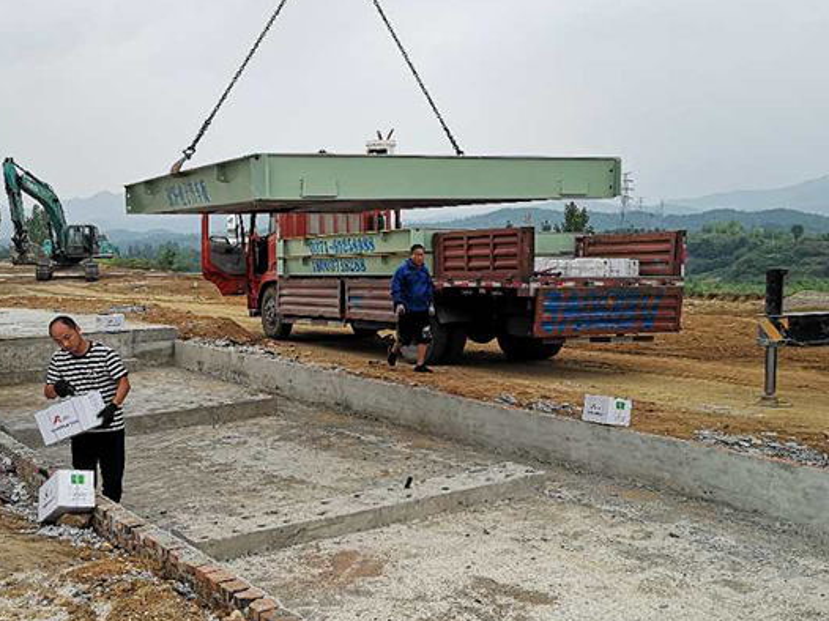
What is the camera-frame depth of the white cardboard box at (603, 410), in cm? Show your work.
Edge pixels: (582, 407), (631, 414)
Physical span across the view: about 40.5 cm
Apparent span = sqrt((631 - 582)^2 + (414 - 407)^2) = 49 px
Focal length: about 900 px
Depth = focal length * physical span / apparent span = 900 * 40.5 / 49 = 743.9 cm
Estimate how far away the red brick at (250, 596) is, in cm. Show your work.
Edge pixels: (235, 606), (263, 592)
Physical span across the view: about 13.7 cm
Apparent span = sqrt((263 - 235)^2 + (606 - 592)^2) = 31 px
Depth = focal length * physical span / apparent span = 900 * 13.7 / 31 = 397.7 cm
